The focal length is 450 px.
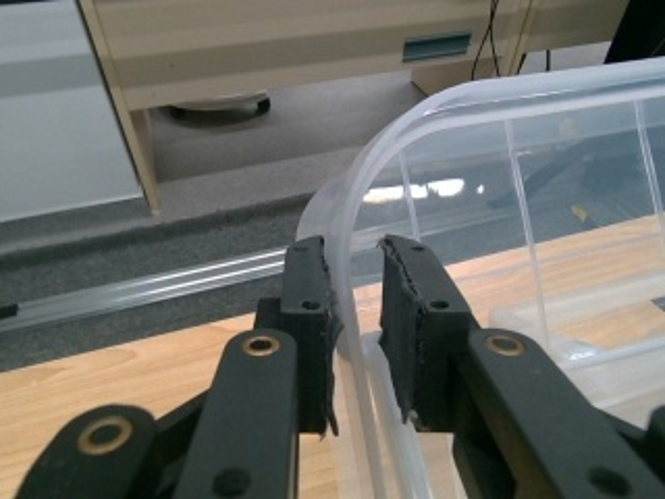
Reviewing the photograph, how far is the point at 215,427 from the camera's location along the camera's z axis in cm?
5.5

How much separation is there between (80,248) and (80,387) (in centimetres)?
109.4

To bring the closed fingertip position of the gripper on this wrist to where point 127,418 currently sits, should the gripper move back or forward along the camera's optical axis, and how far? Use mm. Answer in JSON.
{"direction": "back", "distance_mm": 56}

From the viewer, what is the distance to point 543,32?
141.5 centimetres

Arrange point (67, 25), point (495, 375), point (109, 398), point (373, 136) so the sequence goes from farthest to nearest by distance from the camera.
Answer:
point (373, 136)
point (67, 25)
point (109, 398)
point (495, 375)

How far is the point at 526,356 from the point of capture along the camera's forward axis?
71 mm

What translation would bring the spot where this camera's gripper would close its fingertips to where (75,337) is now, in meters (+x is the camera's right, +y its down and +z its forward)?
(-0.611, 0.202, 0.918)

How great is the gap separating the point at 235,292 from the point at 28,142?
63.9 centimetres

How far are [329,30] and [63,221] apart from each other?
954mm

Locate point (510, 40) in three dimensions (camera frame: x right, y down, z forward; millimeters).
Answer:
(540, -638, 1398)

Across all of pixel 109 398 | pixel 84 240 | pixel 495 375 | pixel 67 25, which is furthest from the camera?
pixel 84 240

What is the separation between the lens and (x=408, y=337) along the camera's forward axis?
0.276 feet

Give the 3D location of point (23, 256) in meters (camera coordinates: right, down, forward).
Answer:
(-0.864, 0.021, 1.210)

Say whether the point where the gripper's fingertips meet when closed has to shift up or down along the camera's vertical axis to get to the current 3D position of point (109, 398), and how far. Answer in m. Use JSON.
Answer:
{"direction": "down", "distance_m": 0.093}

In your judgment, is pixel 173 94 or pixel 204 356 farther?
pixel 173 94

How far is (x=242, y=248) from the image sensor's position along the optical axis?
1.26m

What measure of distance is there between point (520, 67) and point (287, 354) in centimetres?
164.4

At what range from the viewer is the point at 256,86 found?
4.009 feet

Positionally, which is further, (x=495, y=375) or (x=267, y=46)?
(x=267, y=46)

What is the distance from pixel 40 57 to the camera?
0.97 m

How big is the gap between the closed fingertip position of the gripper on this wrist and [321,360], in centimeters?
3.6

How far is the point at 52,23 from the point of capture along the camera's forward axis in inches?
36.91

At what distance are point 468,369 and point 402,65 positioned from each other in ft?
4.57

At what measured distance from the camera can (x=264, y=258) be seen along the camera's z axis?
123.2 centimetres

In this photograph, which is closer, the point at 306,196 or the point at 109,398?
the point at 109,398

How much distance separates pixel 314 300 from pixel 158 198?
142.6cm

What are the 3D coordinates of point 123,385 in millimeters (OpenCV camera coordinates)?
(-144, 94, 302)
